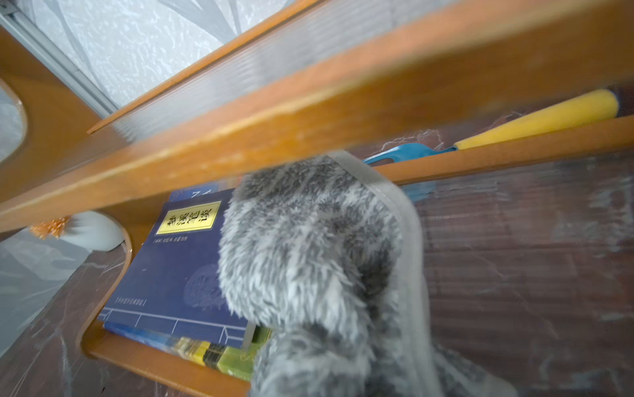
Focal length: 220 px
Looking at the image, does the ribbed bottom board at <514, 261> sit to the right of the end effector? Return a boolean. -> true
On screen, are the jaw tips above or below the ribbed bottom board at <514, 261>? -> The jaw tips appear below the ribbed bottom board at <514, 261> in the picture.
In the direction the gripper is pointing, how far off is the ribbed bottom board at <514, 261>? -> The remaining forward travel before the fingers are even with the ribbed bottom board at <514, 261> is 4.8cm.
